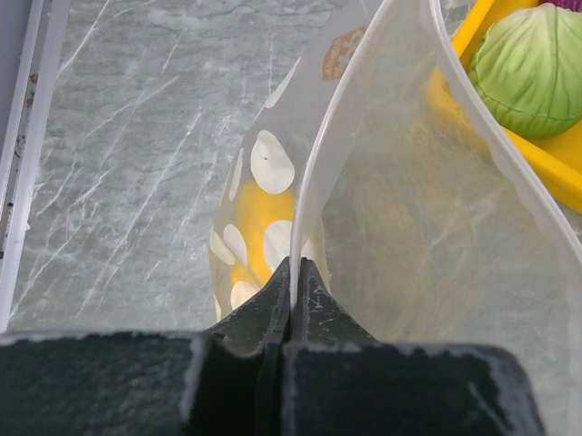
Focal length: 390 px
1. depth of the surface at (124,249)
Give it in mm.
335 millimeters
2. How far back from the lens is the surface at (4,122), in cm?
37.5 centimeters
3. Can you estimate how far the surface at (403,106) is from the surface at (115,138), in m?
0.251 meters
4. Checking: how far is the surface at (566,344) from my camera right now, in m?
0.309 meters
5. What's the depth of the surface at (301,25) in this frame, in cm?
35.6 centimeters
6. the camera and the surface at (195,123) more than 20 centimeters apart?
Yes
